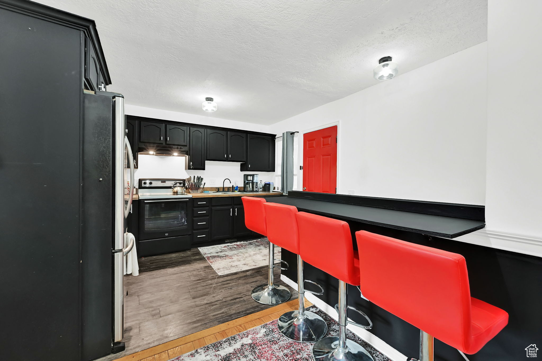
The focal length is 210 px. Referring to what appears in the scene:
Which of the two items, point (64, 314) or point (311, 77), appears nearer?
point (64, 314)

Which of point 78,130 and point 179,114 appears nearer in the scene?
point 78,130

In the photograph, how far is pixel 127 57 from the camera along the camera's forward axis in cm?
236

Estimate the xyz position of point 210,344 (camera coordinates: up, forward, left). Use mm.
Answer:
(-1234, 1601, 458)

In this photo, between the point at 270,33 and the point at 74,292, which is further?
the point at 270,33

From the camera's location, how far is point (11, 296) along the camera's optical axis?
1216mm

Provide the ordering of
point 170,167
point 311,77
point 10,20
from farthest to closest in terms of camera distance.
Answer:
1. point 170,167
2. point 311,77
3. point 10,20

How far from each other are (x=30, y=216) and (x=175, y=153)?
296 centimetres

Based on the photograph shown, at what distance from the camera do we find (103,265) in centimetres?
148

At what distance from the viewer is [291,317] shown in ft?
6.13

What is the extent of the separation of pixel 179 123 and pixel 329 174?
2976mm

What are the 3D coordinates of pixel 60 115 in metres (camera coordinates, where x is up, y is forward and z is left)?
(0.41, 1.33, 1.32)

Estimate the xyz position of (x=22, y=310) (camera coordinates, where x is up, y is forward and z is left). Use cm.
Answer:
(-76, 124, 145)

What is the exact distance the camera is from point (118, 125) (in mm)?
1533

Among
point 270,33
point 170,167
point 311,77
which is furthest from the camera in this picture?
point 170,167

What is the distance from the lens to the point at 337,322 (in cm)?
184

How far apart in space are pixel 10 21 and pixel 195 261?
297 centimetres

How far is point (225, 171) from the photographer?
4.95m

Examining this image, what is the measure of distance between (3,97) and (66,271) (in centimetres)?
107

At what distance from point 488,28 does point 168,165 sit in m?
4.33

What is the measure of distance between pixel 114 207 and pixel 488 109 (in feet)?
7.73

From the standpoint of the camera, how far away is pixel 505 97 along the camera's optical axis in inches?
41.6

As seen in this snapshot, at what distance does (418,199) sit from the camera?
2559 millimetres
